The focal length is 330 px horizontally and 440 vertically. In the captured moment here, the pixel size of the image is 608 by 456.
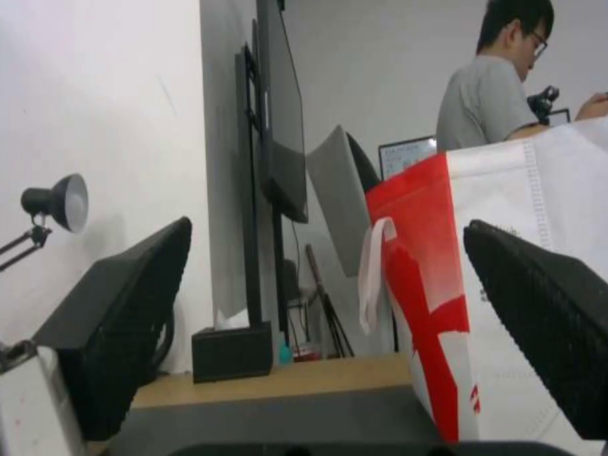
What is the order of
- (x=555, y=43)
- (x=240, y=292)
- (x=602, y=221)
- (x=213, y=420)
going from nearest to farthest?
1. (x=602, y=221)
2. (x=213, y=420)
3. (x=240, y=292)
4. (x=555, y=43)

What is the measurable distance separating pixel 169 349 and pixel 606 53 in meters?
3.708

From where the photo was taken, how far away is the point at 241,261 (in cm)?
123.6

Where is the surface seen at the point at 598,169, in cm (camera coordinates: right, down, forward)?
(26.7, -4.0, 28.4)

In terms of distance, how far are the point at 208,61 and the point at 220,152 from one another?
234 millimetres

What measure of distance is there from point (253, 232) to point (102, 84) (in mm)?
635

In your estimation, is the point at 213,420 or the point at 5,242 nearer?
the point at 213,420

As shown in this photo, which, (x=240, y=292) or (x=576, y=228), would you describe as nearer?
(x=576, y=228)

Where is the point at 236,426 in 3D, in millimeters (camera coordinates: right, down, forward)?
(-111, 250, 532)

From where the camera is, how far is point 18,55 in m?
1.101

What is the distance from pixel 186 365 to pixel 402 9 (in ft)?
10.168

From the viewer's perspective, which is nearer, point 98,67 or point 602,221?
point 602,221

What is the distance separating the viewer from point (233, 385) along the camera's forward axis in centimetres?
77.3

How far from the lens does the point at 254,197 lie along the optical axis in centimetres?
114.7

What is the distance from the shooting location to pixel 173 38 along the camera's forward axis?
1054 millimetres

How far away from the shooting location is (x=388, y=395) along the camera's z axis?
599 mm

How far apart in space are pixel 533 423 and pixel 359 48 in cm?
318.6

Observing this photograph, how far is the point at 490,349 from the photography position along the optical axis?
0.962ft

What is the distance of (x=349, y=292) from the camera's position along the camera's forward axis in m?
3.026

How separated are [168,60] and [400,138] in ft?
7.716

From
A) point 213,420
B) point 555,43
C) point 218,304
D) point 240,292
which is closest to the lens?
point 213,420

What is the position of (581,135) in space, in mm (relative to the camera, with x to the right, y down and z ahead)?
(258, -64, 291)

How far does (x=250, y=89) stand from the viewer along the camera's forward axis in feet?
4.189
